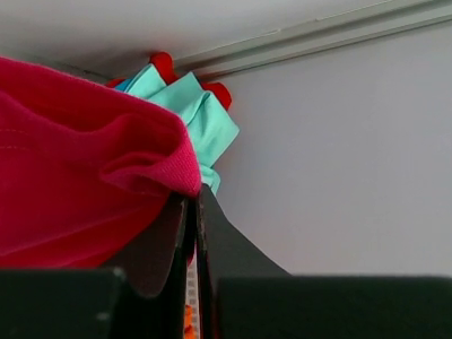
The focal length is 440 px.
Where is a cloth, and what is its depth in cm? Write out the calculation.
Position in the image: (213, 130)
Edges: (144, 68), (222, 153)
Size in pixels = √((222 - 144)² + (153 - 68)²) = 115 px
Physical size ≈ 12.2 cm
Distance from the camera = focal length · physical size / size in pixels = 440 · 12.2 / 115 = 46.7 cm
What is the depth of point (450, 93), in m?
0.425
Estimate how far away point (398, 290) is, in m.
0.032
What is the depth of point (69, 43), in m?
0.470
